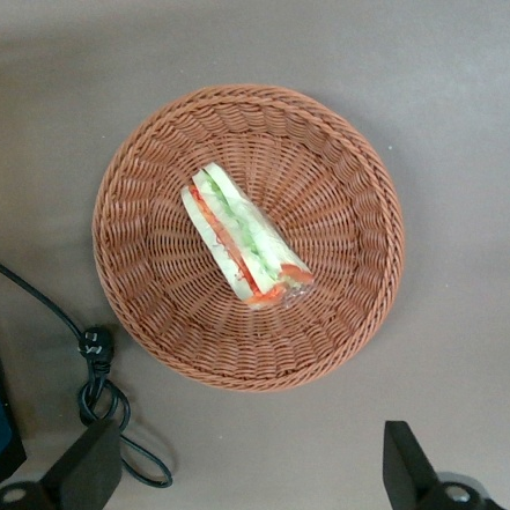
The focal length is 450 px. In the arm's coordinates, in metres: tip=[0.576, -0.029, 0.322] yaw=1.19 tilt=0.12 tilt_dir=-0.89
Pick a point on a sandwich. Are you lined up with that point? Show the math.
Sandwich: pixel (245, 251)
Where the gripper would land: (286, 282)
Offset right in the picture: about -0.034 m
Offset up in the picture: about 0.022 m
Picture right, in the arm's axes = (cos(yaw), sin(yaw)) = (cos(1.19), sin(1.19)) = (0.372, 0.928)
Picture up, in the arm's axes = (-sin(yaw), cos(yaw)) = (-0.928, 0.372)
Move = offset right * picture right + offset up * picture up = -0.034 * (0.372, 0.928) + 0.022 * (-0.928, 0.372) = (-0.033, -0.023) m
Goal = tip + move = (0.576, -0.029) + (-0.033, -0.023) = (0.543, -0.052) m
Distance to move = sqrt((-0.033)^2 + (-0.023)^2) = 0.040 m
Lined up (within 0.02 m)? 0.040 >= 0.02, so no
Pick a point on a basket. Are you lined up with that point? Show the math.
Basket: pixel (147, 162)
Where the gripper would land: (286, 282)
Offset right in the picture: about -0.133 m
Offset up in the picture: about 0.093 m
Picture right, in the arm's axes = (cos(yaw), sin(yaw)) = (cos(1.19), sin(1.19)) = (0.372, 0.928)
Picture up, in the arm's axes = (-sin(yaw), cos(yaw)) = (-0.928, 0.372)
Move = offset right * picture right + offset up * picture up = -0.133 * (0.372, 0.928) + 0.093 * (-0.928, 0.372) = (-0.136, -0.089) m
Goal = tip + move = (0.576, -0.029) + (-0.136, -0.089) = (0.440, -0.118) m
Distance to move = sqrt((-0.136)^2 + (-0.089)^2) = 0.163 m
Lined up (within 0.02 m)? 0.163 >= 0.02, so no
